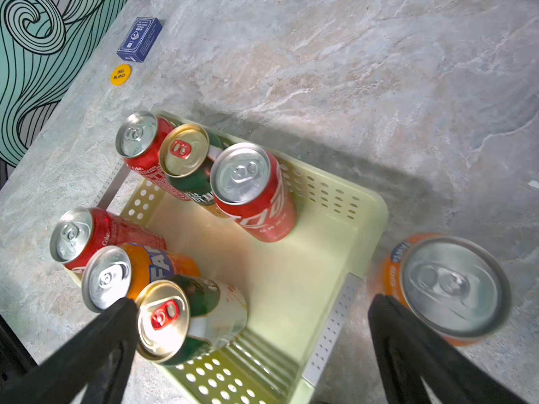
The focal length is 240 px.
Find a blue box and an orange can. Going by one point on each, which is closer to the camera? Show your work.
Blue box: at (142, 36), depth ~ 53.2 cm
Orange can: at (439, 273), depth ~ 14.5 cm
Depths: 14.5 < 53.2
Closer: orange can
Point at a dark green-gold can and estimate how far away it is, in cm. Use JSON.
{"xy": [191, 318], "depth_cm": 17.9}
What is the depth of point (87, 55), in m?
0.61
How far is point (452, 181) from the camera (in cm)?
26.8
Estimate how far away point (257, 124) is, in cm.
37.9
